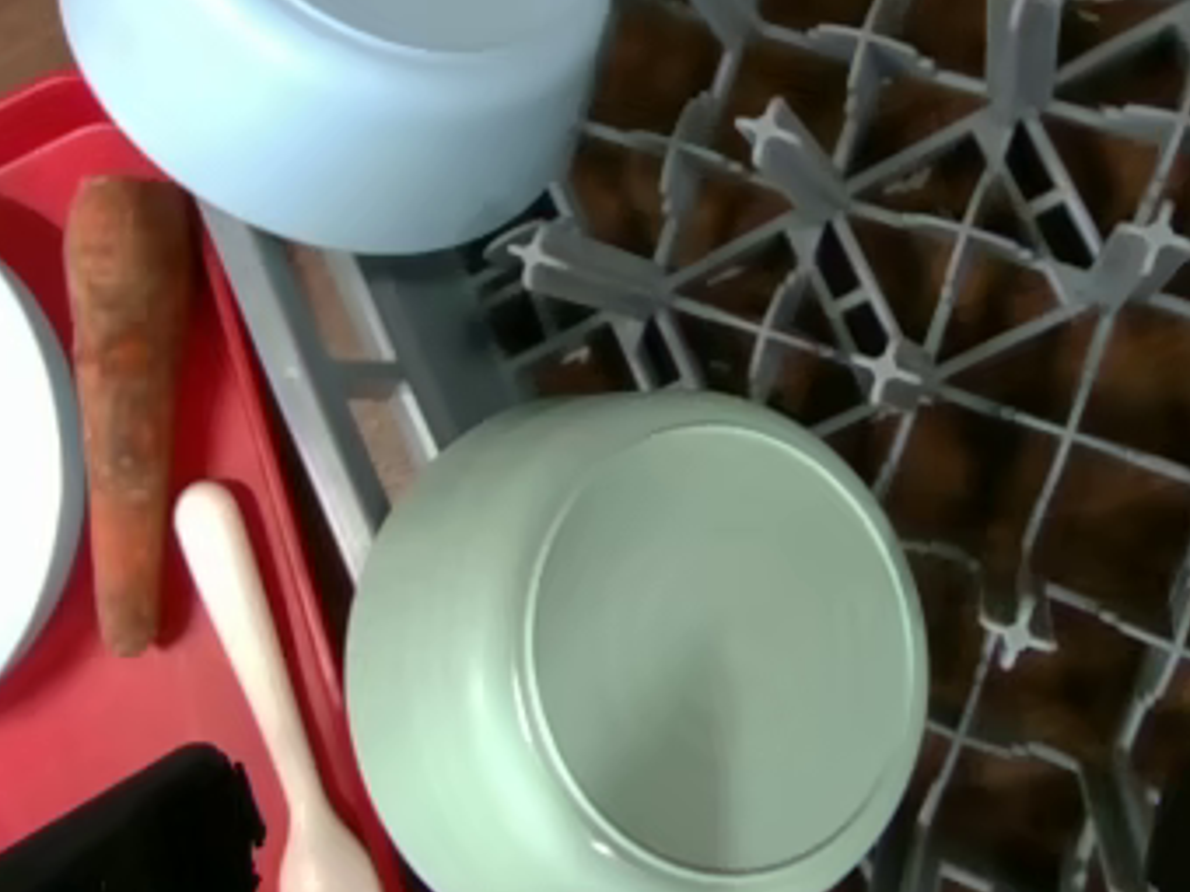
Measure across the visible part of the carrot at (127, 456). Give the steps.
Actual size ~ 14.1 cm
Opposite edges: (127, 180), (127, 655)
Size in pixels = 655 - 180 = 475 px
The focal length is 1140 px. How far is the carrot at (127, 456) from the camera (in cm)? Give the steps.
Distance = focal length * actual size / size in pixels = 1140 * 14.1 / 475 = 33.8 cm
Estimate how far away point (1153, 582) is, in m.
0.278
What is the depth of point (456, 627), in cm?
19.1
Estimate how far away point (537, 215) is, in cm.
31.4
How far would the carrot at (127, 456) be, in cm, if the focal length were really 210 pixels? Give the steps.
Distance = focal length * actual size / size in pixels = 210 * 14.1 / 475 = 6.2 cm
